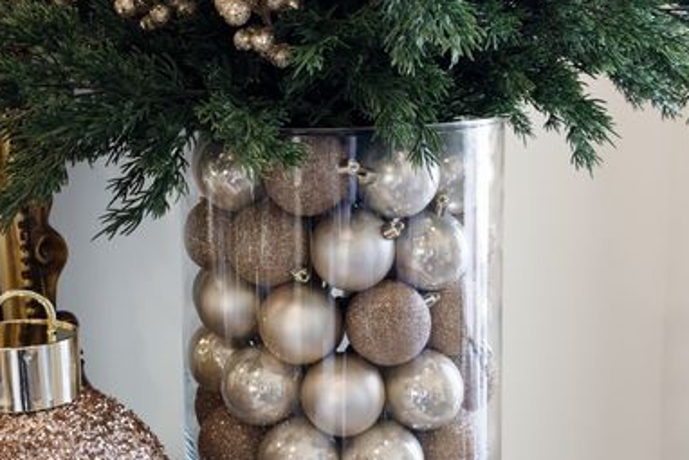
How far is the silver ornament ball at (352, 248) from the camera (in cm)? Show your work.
Edge pixels: (310, 253), (394, 253)
Physical size ≈ 5.5 cm
Apparent size = 394 - 310 = 84 px
Focal length ≈ 1150 px
Depth = focal length × physical size / apparent size = 1150 × 5.5 / 84 = 75.3 cm
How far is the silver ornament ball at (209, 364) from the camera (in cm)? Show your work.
Edge pixels: (215, 335), (197, 385)
Physical size ≈ 3.8 cm
Apparent size = √((215 - 197)² + (385 - 335)²) = 53 px
Depth = focal length × physical size / apparent size = 1150 × 3.8 / 53 = 82.5 cm
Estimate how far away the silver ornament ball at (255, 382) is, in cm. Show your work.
Edge pixels: (259, 347), (259, 427)
Physical size ≈ 5.3 cm
Apparent size = 427 - 347 = 80 px
Depth = focal length × physical size / apparent size = 1150 × 5.3 / 80 = 76.2 cm
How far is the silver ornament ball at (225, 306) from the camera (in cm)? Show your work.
Edge pixels: (225, 271), (225, 341)
Physical size ≈ 4.8 cm
Apparent size = 341 - 271 = 70 px
Depth = focal length × physical size / apparent size = 1150 × 4.8 / 70 = 78.9 cm
